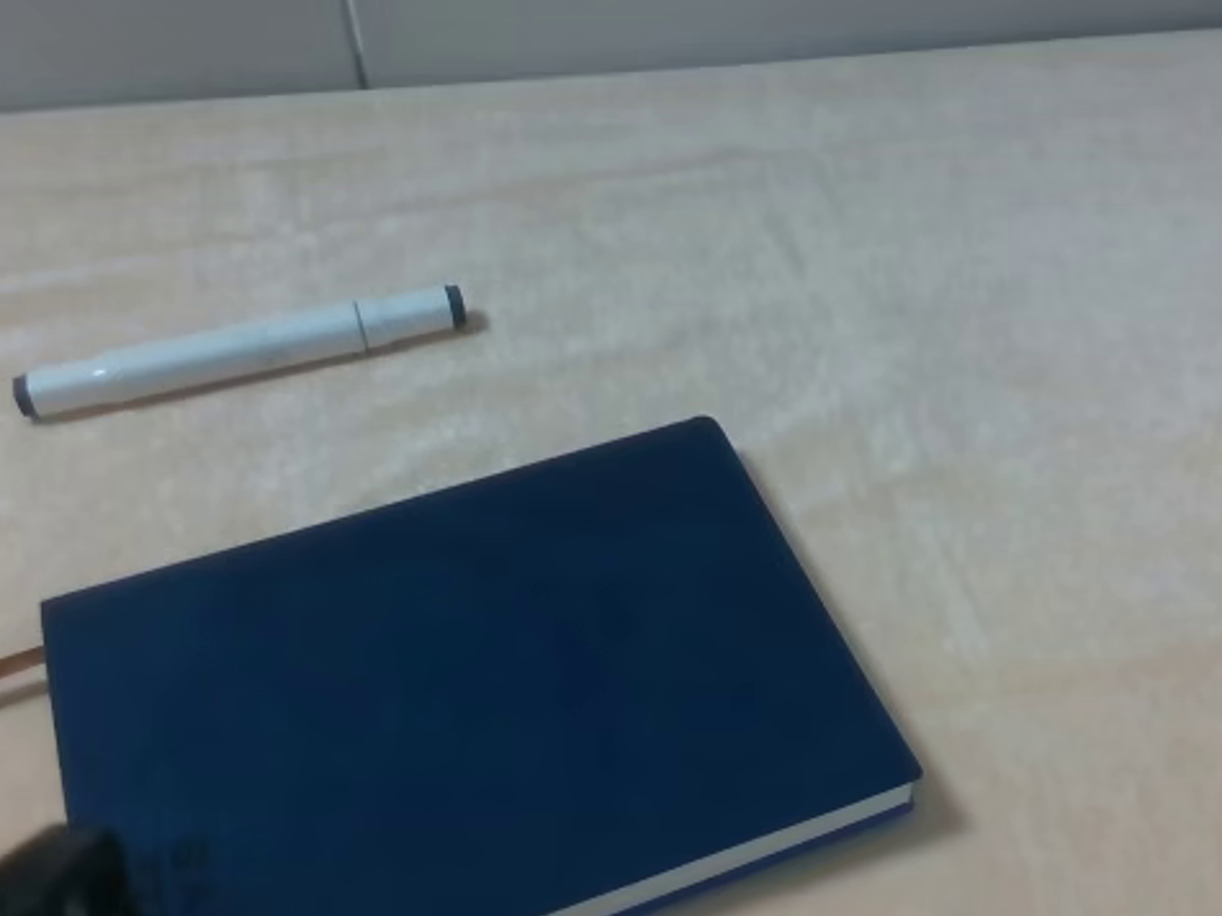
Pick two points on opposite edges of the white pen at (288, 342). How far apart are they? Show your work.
True span ≈ 14.8 cm
Opposite edges: (17, 399), (466, 306)
Apparent span = √((466 − 17)² + (399 − 306)²) = 459 px
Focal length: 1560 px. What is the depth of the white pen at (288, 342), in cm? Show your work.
Depth = focal length × true span / apparent span = 1560 × 14.8 / 459 = 50.3 cm
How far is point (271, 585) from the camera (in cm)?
45.4
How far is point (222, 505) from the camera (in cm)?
49.5
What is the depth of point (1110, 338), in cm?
54.0
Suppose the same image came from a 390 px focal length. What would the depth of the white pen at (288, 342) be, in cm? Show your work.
Depth = focal length × true span / apparent span = 390 × 14.8 / 459 = 12.6 cm
